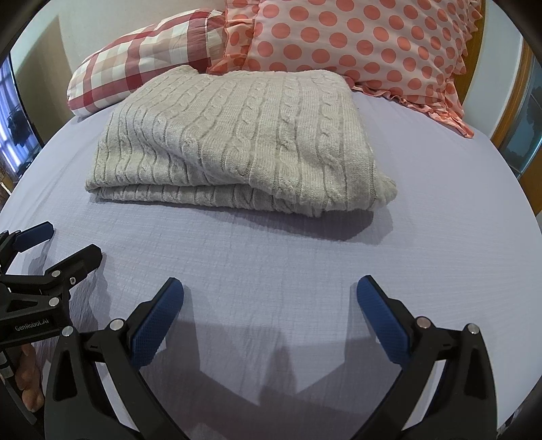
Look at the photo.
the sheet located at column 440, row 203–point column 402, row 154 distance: 6.9 centimeters
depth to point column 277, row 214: 13.5 centimeters
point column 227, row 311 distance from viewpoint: 10.0 centimeters
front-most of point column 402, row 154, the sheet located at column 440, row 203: the sheet located at column 440, row 203
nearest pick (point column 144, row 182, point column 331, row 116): point column 331, row 116
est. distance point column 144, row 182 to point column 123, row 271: 6.5 centimeters
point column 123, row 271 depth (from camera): 11.2 centimeters
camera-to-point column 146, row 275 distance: 11.1 centimeters
